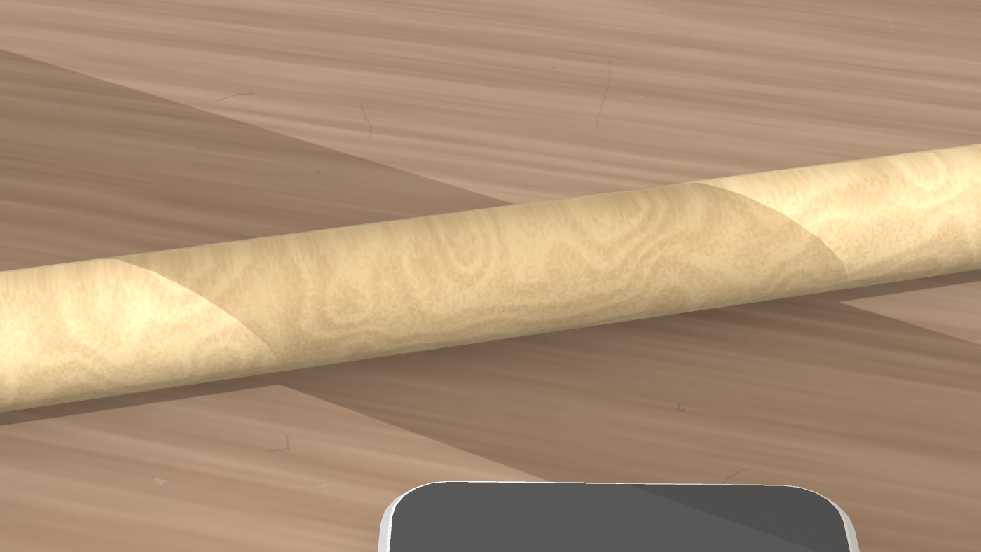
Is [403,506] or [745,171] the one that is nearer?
[403,506]

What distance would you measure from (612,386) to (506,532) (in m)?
0.055

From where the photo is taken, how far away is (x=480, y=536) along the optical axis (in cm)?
29.0

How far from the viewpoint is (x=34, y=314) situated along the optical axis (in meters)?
0.316

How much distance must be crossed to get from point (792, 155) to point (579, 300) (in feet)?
0.306

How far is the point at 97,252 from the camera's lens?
37.5 cm

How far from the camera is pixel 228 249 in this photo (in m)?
0.329

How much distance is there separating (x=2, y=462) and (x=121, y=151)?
109mm

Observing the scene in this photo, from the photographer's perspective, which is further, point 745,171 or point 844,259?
point 745,171

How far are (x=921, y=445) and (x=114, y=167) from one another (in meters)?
0.186

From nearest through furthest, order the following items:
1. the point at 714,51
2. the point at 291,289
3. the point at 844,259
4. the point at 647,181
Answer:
1. the point at 291,289
2. the point at 844,259
3. the point at 647,181
4. the point at 714,51

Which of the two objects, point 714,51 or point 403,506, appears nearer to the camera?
point 403,506

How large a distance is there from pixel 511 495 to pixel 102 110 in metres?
0.175

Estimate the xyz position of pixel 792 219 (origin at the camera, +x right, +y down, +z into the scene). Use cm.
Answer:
(5.7, -1.1, 34.5)

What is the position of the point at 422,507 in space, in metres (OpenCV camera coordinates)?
(-0.011, 0.037, 0.296)

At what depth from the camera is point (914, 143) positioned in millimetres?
414

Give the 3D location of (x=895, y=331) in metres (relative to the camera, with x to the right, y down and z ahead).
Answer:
(0.078, 0.011, 0.352)

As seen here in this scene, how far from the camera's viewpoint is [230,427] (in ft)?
1.072

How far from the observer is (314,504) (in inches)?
12.18

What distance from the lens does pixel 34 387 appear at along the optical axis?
0.318m

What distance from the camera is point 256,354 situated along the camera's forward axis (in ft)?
1.071

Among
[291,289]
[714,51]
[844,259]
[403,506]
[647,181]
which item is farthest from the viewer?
[714,51]

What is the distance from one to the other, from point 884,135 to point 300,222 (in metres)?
0.135
